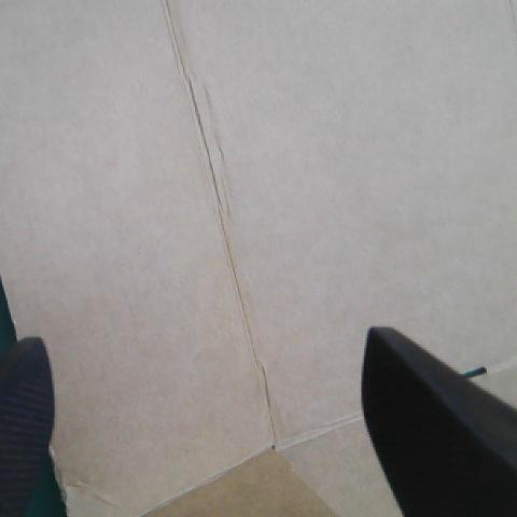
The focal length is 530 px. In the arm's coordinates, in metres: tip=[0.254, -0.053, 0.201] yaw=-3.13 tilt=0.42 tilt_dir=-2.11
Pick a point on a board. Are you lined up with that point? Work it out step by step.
Board: at (99, 215)
Spot straight below the gripper: (143, 299)
Error right in the picture ≈ -0.019 m
Error up in the picture ≈ 0.039 m
Picture right, in the arm's axes = (cos(yaw), sin(yaw)) = (cos(-3.13), sin(-3.13)) = (-1.000, -0.012)
Picture up, in the arm's axes = (-sin(yaw), cos(yaw)) = (0.012, -1.000)
Move = error right × picture right + error up × picture up = -0.019 × (-1.000, -0.012) + 0.039 × (0.012, -1.000) = (0.019, -0.039) m
Goal = tip + move = (0.254, -0.053) + (0.019, -0.039) = (0.273, -0.092) m
Distance to move = √(0.019² + (-0.039)²) = 0.043 m
Lined up (within 0.02 m)? 0.043 ≥ 0.02, so no
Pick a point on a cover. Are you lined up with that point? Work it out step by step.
Cover: at (94, 237)
Spot straight below the gripper: (143, 299)
Error right in the picture ≈ -0.022 m
Error up in the picture ≈ 0.029 m
Picture right, in the arm's axes = (cos(yaw), sin(yaw)) = (cos(-3.13), sin(-3.13)) = (-1.000, -0.012)
Picture up, in the arm's axes = (-sin(yaw), cos(yaw)) = (0.012, -1.000)
Move = error right × picture right + error up × picture up = -0.022 × (-1.000, -0.012) + 0.029 × (0.012, -1.000) = (0.022, -0.029) m
Goal = tip + move = (0.254, -0.053) + (0.022, -0.029) = (0.276, -0.082) m
Distance to move = √(0.022² + (-0.029)²) = 0.036 m
Lined up (within 0.02 m)? 0.036 ≥ 0.02, so no
